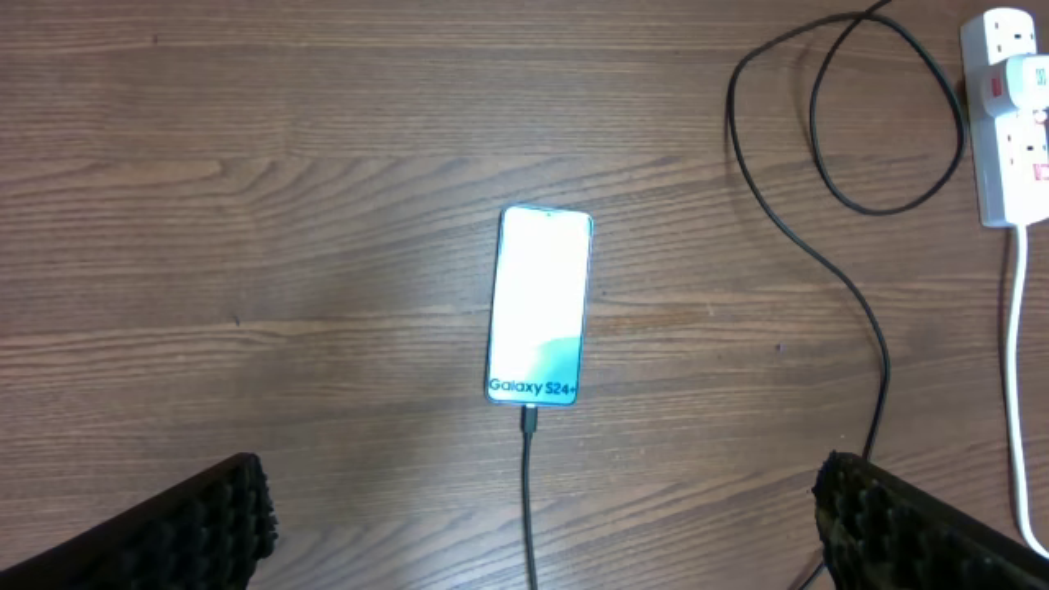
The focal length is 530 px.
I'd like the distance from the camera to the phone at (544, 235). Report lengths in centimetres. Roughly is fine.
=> The camera is 44 centimetres from the phone at (544, 235).
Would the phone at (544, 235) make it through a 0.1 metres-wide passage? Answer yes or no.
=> yes
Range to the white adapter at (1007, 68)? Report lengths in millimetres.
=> Maybe 477 millimetres.
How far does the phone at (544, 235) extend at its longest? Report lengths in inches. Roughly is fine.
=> Around 6 inches, longest side.
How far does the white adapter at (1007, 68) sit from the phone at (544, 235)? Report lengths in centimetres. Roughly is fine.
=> Estimated: 45 centimetres.
